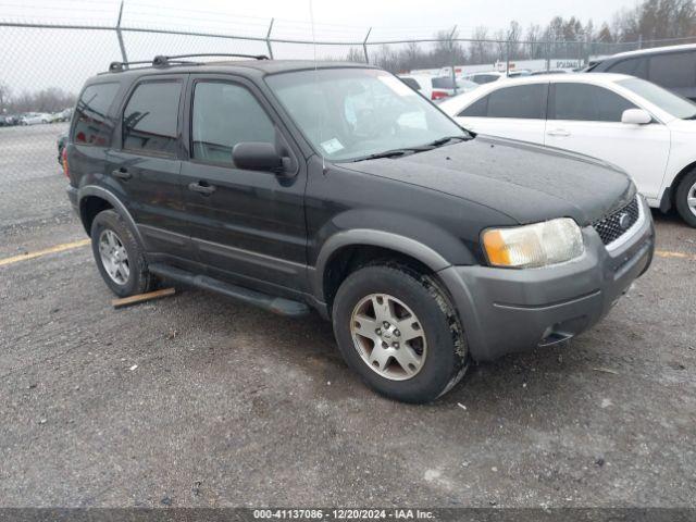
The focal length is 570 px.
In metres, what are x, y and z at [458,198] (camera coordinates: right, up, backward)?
(0.53, 0.30, -2.73)

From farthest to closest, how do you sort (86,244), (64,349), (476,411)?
(86,244)
(64,349)
(476,411)

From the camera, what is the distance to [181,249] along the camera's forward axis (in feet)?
13.5

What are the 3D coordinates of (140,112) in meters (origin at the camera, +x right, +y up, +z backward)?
(-1.54, 1.10, -4.25)

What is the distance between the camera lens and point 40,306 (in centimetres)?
492

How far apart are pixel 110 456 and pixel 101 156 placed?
2.57 metres

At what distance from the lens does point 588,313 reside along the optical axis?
107 inches

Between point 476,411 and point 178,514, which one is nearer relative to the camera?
point 178,514

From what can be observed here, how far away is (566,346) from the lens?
143 inches

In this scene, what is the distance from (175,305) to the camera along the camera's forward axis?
4762 mm

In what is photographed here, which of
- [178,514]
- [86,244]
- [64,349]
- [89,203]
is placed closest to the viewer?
[178,514]

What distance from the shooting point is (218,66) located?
12.6 ft

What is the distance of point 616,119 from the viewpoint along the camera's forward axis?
6.05m

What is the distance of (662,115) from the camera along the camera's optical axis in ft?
19.0

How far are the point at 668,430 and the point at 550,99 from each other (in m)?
4.58

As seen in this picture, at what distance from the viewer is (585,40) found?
2097 centimetres

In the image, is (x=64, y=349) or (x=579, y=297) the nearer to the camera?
(x=579, y=297)

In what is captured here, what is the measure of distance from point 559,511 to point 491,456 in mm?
418

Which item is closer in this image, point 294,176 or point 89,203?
point 294,176

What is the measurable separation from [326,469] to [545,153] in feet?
7.73

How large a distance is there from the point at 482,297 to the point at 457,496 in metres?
0.88

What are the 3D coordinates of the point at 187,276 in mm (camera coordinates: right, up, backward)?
(-1175, -116, -4191)

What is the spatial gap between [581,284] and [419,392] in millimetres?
985
